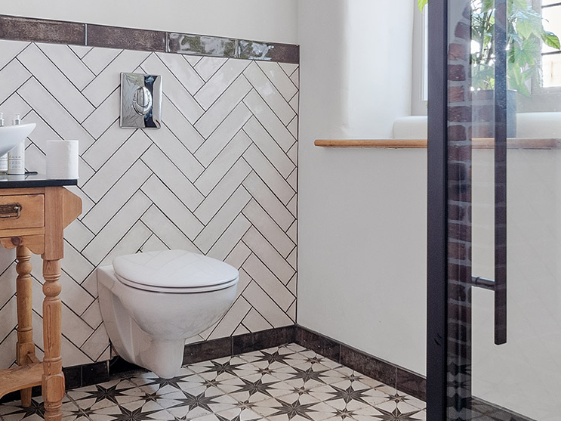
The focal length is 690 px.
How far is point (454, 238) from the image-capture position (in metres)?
1.34

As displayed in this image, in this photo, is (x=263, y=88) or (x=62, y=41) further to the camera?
(x=263, y=88)

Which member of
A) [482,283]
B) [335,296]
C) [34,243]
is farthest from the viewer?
[335,296]

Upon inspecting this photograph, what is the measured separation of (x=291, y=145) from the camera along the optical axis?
326 cm

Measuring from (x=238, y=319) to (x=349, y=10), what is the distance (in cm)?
145

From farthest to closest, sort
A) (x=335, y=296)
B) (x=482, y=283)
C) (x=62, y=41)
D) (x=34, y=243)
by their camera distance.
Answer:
(x=335, y=296) > (x=62, y=41) > (x=34, y=243) > (x=482, y=283)

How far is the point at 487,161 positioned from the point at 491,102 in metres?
0.11

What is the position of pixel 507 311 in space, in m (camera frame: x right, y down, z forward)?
(0.41, 0.18, 1.27)

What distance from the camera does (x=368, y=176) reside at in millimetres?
2879

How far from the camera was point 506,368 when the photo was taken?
1283 millimetres

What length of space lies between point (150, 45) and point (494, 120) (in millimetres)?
1897

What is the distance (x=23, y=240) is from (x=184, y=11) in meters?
1.27

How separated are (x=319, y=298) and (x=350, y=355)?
31cm

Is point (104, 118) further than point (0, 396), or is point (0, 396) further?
point (104, 118)

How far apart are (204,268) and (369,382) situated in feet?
2.98

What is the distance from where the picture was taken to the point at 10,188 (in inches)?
81.4

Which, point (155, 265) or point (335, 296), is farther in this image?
point (335, 296)

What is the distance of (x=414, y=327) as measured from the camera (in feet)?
8.88

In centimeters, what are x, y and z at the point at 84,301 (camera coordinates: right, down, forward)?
(-77, 35, 277)

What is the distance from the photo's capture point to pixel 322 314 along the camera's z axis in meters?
3.19

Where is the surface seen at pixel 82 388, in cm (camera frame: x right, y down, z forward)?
(-77, 68, 277)

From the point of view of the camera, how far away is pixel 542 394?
1239mm

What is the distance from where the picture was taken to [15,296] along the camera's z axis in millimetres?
2622
